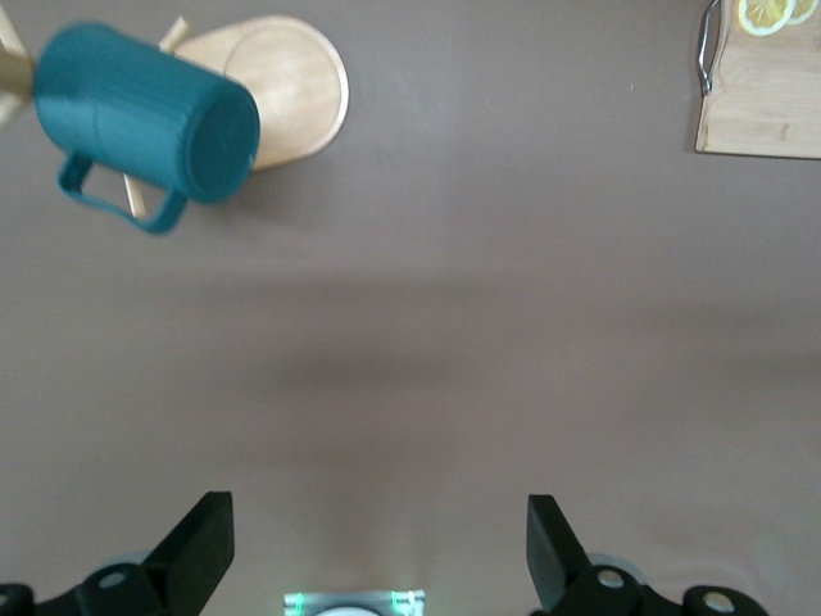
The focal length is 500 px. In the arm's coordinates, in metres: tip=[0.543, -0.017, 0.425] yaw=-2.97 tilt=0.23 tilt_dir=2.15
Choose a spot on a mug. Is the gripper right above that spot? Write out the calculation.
Mug: pixel (123, 105)
Spot straight below the gripper: (370, 257)
Error right in the image ≈ -0.130 m
Error up in the image ≈ 0.138 m
Image right, in the arm's axes = (cos(yaw), sin(yaw)) = (cos(-2.97), sin(-2.97)) = (-0.985, -0.171)
Image up, in the arm's axes = (-sin(yaw), cos(yaw)) = (0.171, -0.985)
Move = error right · image right + error up · image up = -0.130 · (-0.985, -0.171) + 0.138 · (0.171, -0.985) = (0.152, -0.114) m
New position = tip + move = (0.543, -0.017) + (0.152, -0.114) = (0.695, -0.131) m
Distance to move = √(0.152² + (-0.114)²) = 0.190 m
Lined up (within 0.02 m)? 0.190 ≥ 0.02, so no
